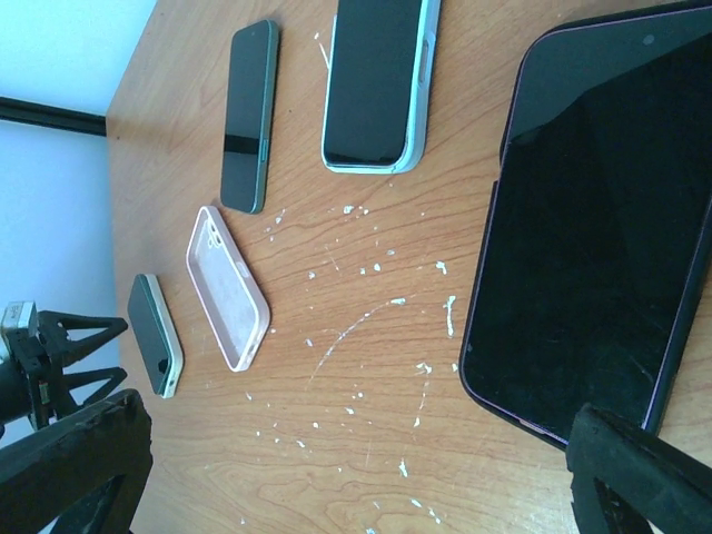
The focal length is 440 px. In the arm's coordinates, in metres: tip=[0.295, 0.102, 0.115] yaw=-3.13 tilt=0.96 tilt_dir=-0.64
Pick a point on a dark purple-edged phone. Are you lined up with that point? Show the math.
Dark purple-edged phone: at (601, 223)
Spot straight below the gripper: (562, 359)
Error right in the image: about 0.015 m
Error up in the image: about 0.049 m
Image right, in the arm's axes = (cos(yaw), sin(yaw)) = (cos(-3.13), sin(-3.13)) = (-1.000, -0.012)
Image up, in the arm's axes = (-sin(yaw), cos(yaw)) = (0.012, -1.000)
Move = error right * image right + error up * image up = 0.015 * (-1.000, -0.012) + 0.049 * (0.012, -1.000) = (-0.014, -0.049) m
Target = tip + move = (0.295, 0.102) + (-0.014, -0.049) = (0.281, 0.053) m
Length of the move = sqrt((-0.014)^2 + (-0.049)^2) = 0.051 m
Lined up (within 0.02 m)? 0.051 >= 0.02, so no
